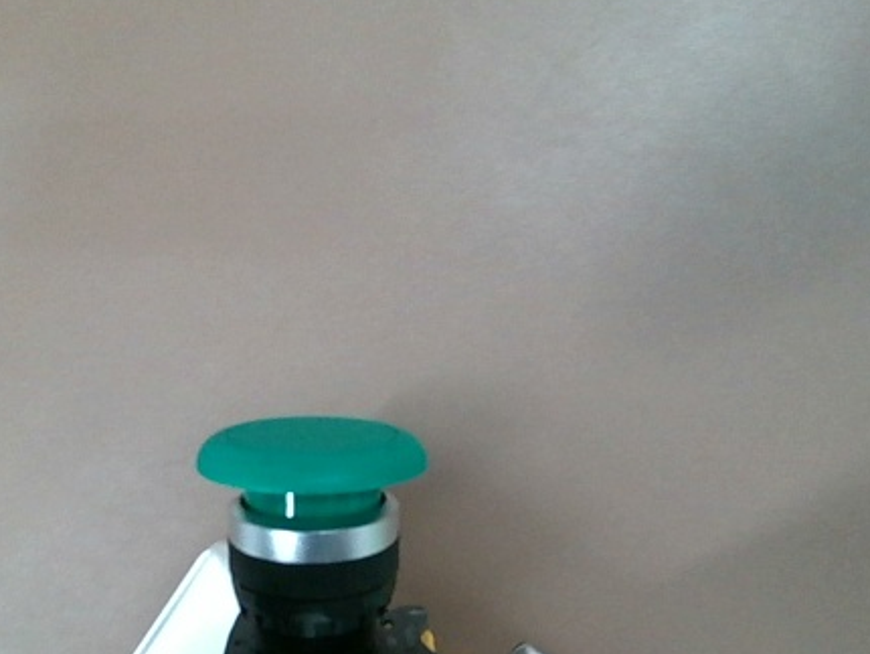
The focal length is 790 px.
- how long the green-capped button at (308, 472) in real life
I need it in millimetres.
- About 37 mm.
